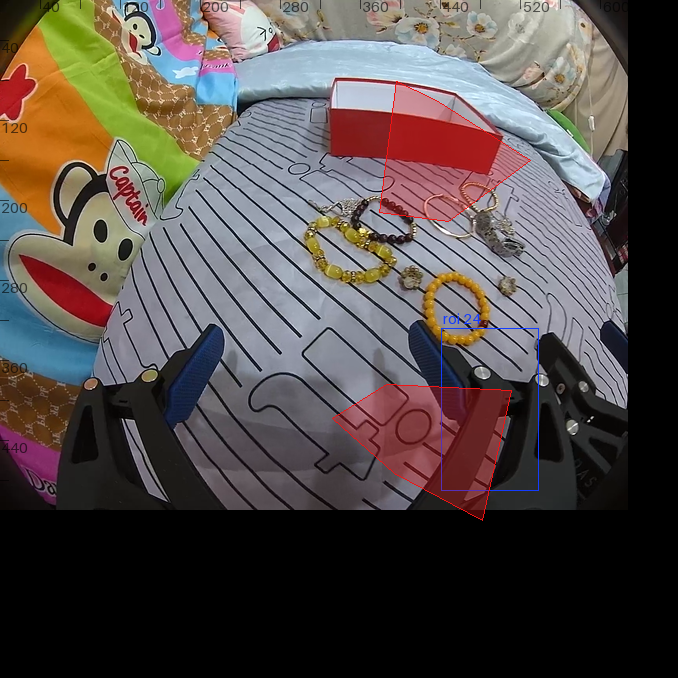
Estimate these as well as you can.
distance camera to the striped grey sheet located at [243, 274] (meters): 0.193
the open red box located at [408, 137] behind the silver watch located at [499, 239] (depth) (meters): 0.060
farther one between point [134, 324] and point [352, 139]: point [352, 139]
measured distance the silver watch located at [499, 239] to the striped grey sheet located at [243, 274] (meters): 0.243
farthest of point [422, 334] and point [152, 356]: point [152, 356]
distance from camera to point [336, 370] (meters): 0.147
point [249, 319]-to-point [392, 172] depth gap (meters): 0.091
